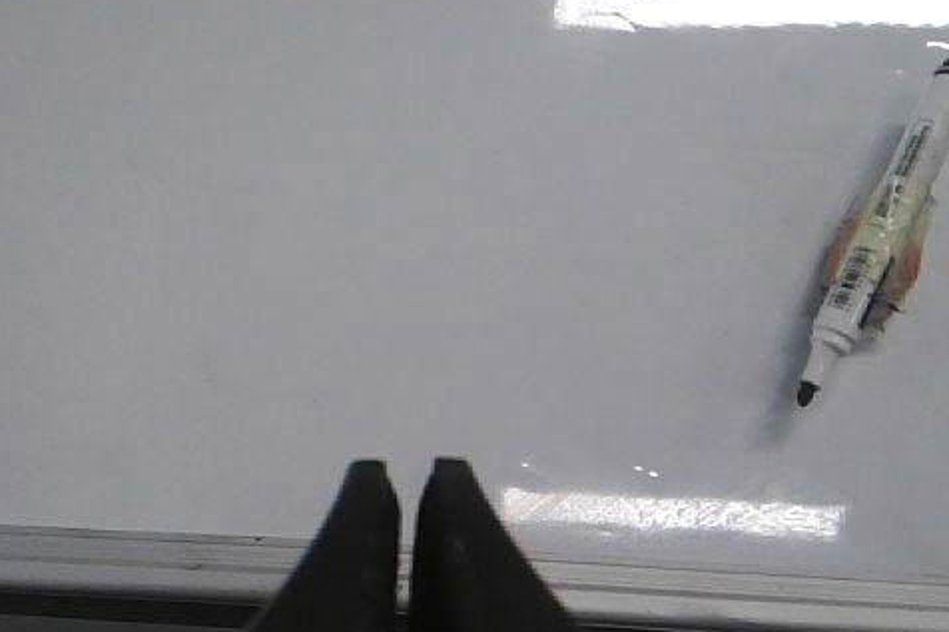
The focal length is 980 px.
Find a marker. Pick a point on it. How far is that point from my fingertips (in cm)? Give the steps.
Where the fingertips would meet: at (406, 530), depth ≈ 11.6 cm
Marker: at (876, 256), depth ≈ 33.4 cm
Ahead = object depth - fingertip depth = 33.4 - 11.6 = 21.8 cm
Right of the fingertips ≈ 15.8 cm
Down from the fingertips ≈ -3.1 cm
Total distance = √(ahead² + right² + down²) = √(21.8² + 15.8² + (-3.1)²) = 27.1 cm
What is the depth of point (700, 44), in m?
0.38
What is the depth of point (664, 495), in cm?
32.9
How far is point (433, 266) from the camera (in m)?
0.35
